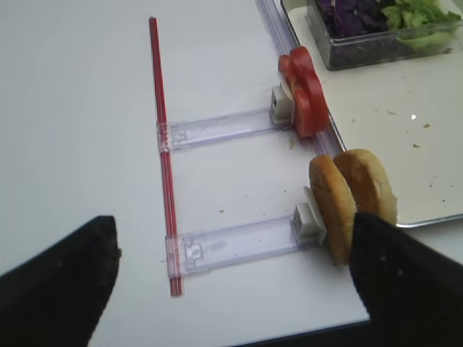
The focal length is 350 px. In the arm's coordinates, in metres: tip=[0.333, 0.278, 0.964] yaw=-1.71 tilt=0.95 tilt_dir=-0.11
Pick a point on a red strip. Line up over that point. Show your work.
Red strip: at (168, 187)
Spot straight below the gripper: (240, 326)
Error right in the image ≈ -0.074 m
Error up in the image ≈ 0.133 m
Image right, in the arm's axes = (cos(yaw), sin(yaw)) = (cos(-1.71), sin(-1.71)) = (-0.139, -0.990)
Image up, in the arm's axes = (-sin(yaw), cos(yaw)) = (0.990, -0.139)
Move = error right · image right + error up · image up = -0.074 · (-0.139, -0.990) + 0.133 · (0.990, -0.139) = (0.142, 0.055) m
Target = tip + move = (0.333, 0.278) + (0.142, 0.055) = (0.475, 0.333) m
Length of the move = √(0.142² + 0.055²) = 0.152 m
Lined up before the move (within 0.02 m)? 0.152 ≥ 0.02, so no
